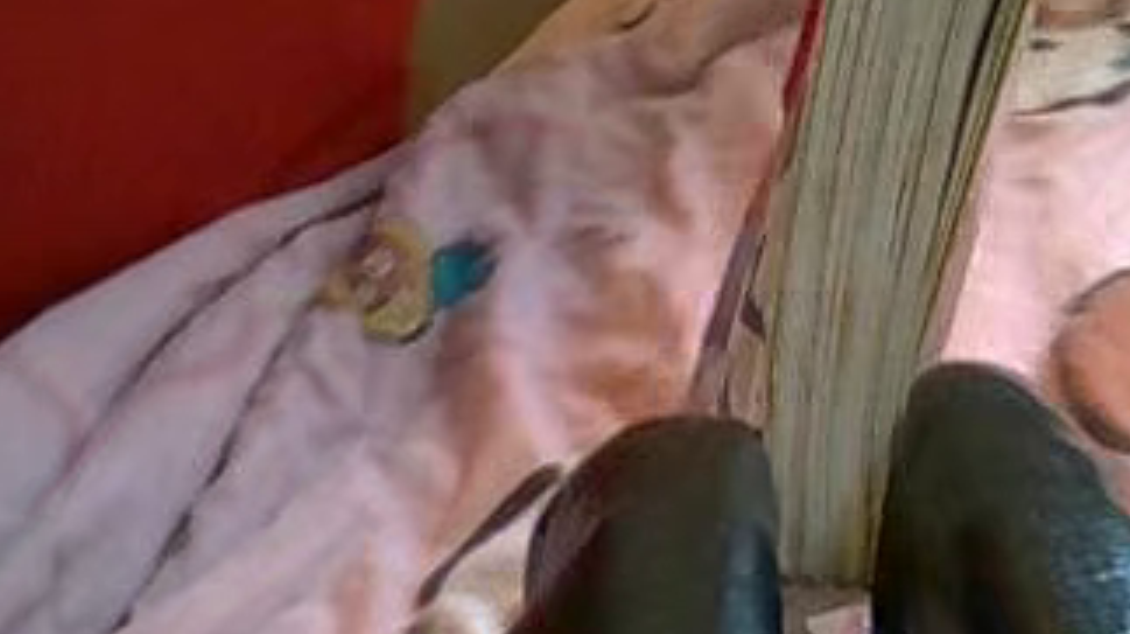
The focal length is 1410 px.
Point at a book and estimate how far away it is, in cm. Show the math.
Pixel: (848, 257)
Edge pixels: (799, 52), (994, 108)
Size in pixels = sqrt((994 - 799)^2 + (108 - 52)^2) = 203 px
Actual size ≈ 1.4 cm
Depth = focal length * actual size / size in pixels = 1410 * 1.4 / 203 = 9.7 cm
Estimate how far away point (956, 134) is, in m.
0.095
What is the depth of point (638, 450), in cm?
8.5
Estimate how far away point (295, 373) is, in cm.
59.8
